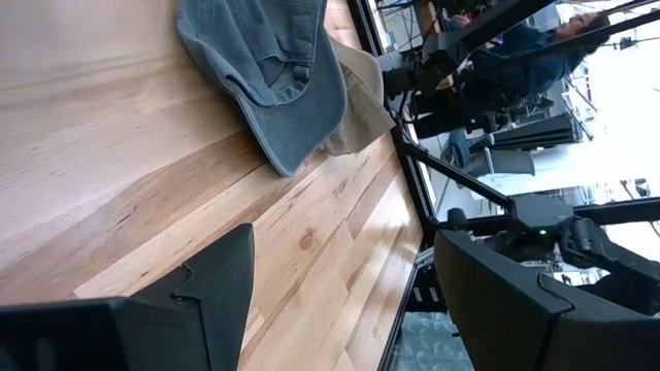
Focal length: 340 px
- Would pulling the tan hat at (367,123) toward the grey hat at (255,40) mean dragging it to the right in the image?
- No.
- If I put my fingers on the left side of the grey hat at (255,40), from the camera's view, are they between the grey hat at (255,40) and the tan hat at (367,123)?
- No.
